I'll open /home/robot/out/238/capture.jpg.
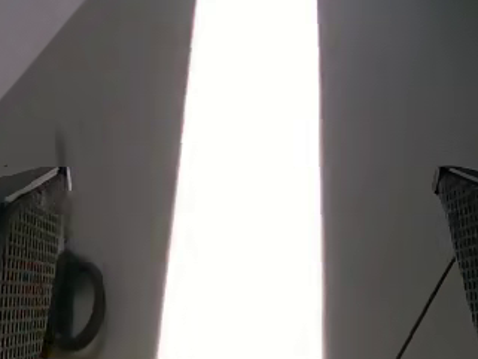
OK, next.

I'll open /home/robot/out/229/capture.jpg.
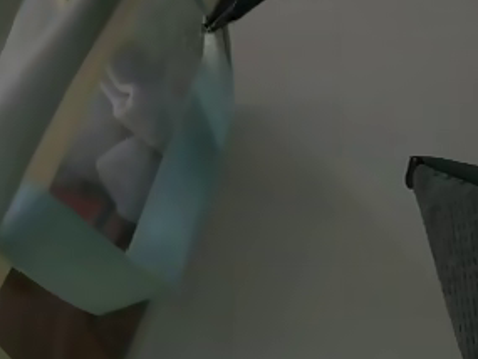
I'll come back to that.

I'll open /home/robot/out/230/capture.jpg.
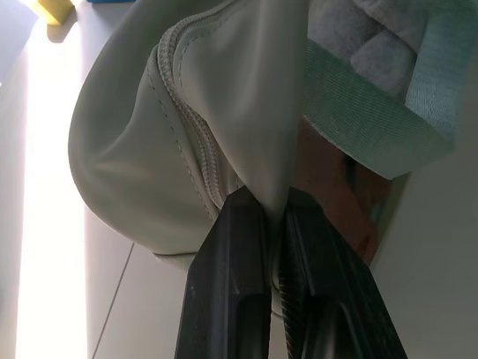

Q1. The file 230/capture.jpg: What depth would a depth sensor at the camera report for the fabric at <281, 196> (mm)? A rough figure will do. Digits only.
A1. 77

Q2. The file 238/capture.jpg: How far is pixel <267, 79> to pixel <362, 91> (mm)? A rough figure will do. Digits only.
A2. 65

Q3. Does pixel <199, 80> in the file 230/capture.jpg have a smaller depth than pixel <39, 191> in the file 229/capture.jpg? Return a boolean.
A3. True

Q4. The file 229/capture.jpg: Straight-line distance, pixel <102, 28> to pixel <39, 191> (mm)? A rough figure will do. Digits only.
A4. 61

